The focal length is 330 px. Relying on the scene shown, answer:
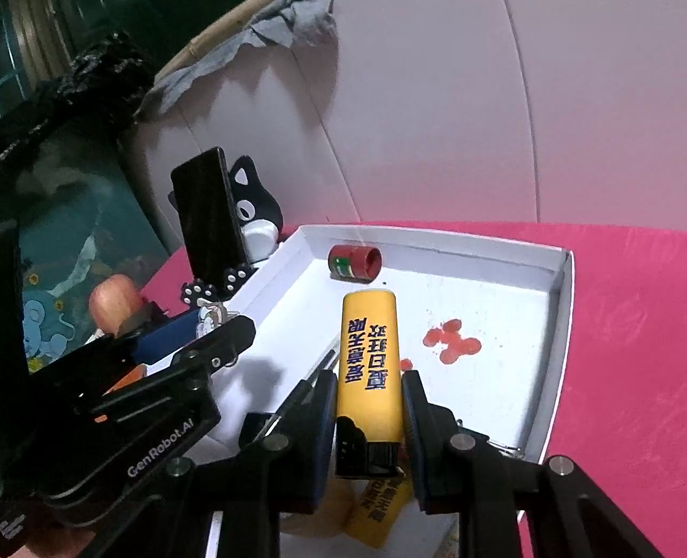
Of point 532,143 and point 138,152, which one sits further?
point 138,152

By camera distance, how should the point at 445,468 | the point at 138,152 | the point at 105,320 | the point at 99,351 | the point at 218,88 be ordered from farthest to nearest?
the point at 138,152
the point at 105,320
the point at 218,88
the point at 99,351
the point at 445,468

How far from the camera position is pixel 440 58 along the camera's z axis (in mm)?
215

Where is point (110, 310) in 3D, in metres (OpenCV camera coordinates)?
(-0.305, 0.037, 0.350)

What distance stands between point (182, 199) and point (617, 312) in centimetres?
42.3

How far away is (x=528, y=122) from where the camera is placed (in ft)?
0.71

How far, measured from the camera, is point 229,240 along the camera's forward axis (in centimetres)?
32.2

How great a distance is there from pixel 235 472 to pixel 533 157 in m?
0.30

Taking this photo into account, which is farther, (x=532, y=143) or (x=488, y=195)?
(x=488, y=195)

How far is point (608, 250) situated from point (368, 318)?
234mm

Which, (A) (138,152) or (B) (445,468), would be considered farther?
(A) (138,152)

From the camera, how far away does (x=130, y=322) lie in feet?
1.09

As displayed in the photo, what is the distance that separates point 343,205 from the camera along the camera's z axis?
0.37m

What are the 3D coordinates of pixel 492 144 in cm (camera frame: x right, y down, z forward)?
(12.6, -11.8, 24.7)

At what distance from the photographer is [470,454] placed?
0.07 meters

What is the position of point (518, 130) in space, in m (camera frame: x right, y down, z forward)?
(0.144, -0.127, 0.227)

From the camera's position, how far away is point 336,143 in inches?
12.41

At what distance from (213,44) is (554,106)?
36.0cm

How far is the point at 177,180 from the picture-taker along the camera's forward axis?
0.33 metres

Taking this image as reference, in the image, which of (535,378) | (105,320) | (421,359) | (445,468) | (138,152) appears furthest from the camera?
(138,152)

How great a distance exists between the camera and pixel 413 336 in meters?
0.23

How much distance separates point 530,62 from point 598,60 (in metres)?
0.06

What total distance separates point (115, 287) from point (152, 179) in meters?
0.22
